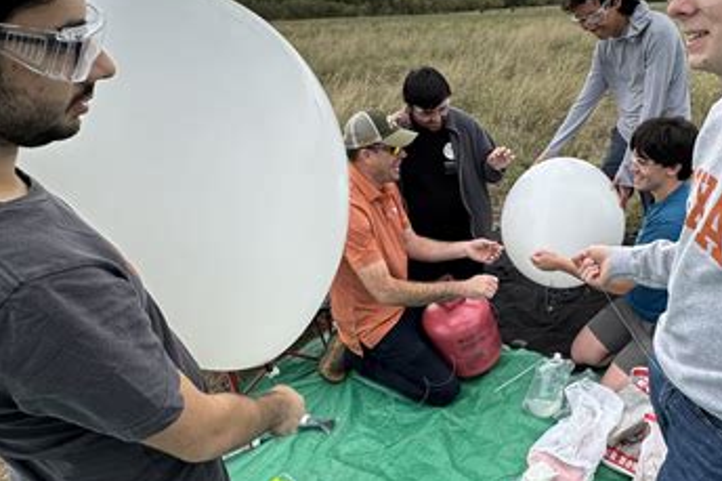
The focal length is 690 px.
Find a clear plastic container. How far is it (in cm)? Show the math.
Position in the image: (548, 387)
Edge pixels: (536, 414), (559, 353)
Apparent size = √((559 − 536)² + (414 − 353)²) = 65 px
Actual size ≈ 28.3 cm
Distance from the camera = focal length × actual size / apparent size = 690 × 28.3 / 65 = 300.4 cm
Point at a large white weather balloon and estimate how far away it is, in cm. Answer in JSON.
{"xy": [208, 171], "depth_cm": 182.4}
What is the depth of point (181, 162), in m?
1.819
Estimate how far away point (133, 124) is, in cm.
180.9
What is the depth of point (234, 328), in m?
1.902
